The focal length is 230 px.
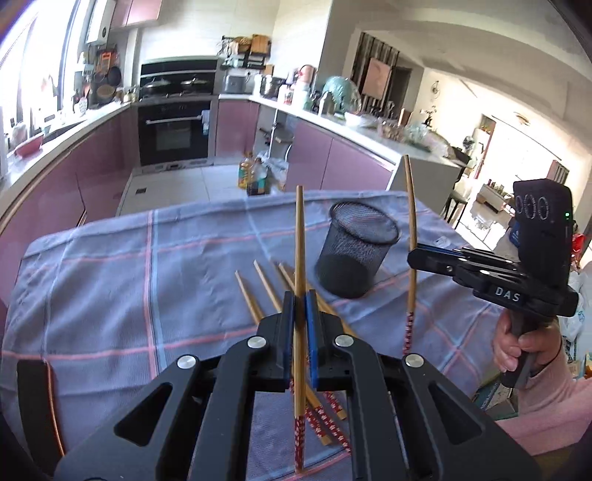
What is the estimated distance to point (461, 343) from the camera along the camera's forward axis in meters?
0.233

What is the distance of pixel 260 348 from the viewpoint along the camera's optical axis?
0.079 m

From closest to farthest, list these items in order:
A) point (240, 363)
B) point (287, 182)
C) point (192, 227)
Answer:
point (240, 363), point (192, 227), point (287, 182)

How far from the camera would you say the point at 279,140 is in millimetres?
1652

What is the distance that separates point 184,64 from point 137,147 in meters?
1.020

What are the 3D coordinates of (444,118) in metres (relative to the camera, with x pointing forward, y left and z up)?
(3.742, -3.216, 2.655)

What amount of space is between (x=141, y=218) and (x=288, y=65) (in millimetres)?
2306

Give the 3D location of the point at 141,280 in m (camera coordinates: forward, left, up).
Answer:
(0.223, 0.189, -0.050)

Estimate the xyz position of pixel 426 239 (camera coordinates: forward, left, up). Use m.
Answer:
(0.430, -0.271, -0.001)

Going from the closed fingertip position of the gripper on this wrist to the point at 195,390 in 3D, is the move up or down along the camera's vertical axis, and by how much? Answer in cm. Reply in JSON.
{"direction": "down", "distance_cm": 1.7}

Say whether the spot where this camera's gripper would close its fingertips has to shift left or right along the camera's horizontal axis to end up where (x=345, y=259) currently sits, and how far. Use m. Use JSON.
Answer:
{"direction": "right", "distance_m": 0.054}

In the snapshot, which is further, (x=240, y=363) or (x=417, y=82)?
(x=417, y=82)

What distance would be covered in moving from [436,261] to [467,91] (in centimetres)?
618.3

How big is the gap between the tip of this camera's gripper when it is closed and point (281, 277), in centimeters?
15.5

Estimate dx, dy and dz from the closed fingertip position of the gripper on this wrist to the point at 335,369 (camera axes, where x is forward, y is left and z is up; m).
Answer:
(-0.061, -0.013, -0.011)

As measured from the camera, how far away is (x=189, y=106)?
5.626 ft

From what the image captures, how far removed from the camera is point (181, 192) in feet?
5.709

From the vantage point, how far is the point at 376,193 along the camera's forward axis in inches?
21.48

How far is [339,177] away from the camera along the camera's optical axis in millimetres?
1069

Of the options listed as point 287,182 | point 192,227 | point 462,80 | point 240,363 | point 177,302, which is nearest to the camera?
point 240,363

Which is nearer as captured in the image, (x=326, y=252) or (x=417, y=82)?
(x=326, y=252)

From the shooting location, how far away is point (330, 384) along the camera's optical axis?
2.64 inches

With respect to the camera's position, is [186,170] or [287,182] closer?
[287,182]

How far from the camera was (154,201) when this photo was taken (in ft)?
5.134

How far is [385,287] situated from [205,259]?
0.248 m

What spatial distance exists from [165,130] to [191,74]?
712 millimetres

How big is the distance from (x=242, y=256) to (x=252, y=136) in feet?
6.878
